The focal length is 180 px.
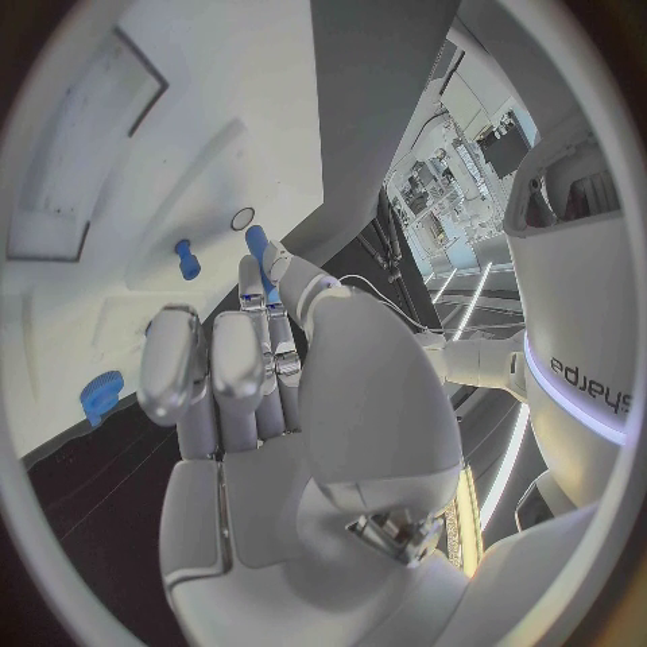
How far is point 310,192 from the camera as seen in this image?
0.582 ft

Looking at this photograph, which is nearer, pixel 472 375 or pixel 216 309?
pixel 216 309

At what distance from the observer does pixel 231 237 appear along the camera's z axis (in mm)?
140

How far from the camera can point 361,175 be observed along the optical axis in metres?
0.227

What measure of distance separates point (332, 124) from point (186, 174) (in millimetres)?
109

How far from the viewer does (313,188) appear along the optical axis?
0.567 ft

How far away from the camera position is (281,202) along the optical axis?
0.155 m

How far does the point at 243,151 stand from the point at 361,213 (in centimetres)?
39.3

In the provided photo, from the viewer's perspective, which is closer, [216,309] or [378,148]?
[378,148]

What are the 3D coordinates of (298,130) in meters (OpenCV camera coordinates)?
(-0.012, -0.104, 0.096)

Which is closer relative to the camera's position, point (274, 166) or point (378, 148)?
point (274, 166)

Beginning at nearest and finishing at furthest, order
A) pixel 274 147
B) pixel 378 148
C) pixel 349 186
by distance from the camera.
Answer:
pixel 274 147
pixel 378 148
pixel 349 186

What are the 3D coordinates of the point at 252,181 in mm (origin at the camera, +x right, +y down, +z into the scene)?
(-45, -79, 108)

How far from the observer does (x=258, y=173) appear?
105 millimetres

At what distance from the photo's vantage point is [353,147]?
0.506 feet

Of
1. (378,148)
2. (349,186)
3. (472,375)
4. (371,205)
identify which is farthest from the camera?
(371,205)

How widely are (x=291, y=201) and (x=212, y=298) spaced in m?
0.135

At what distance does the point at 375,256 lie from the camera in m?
0.645

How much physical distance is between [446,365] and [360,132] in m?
0.426

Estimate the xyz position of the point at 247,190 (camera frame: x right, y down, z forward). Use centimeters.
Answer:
(-4.9, -7.5, 11.1)

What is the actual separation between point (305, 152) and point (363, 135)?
75mm

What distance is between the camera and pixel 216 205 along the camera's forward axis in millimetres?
100

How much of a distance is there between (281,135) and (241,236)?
0.081 m
